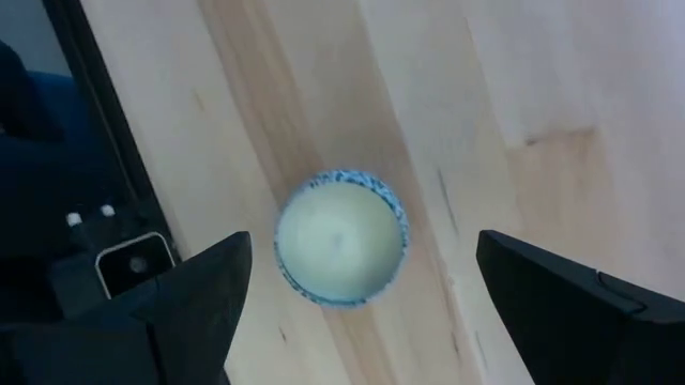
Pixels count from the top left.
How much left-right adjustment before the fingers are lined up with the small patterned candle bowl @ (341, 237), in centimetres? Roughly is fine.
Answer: About 1 centimetre left.
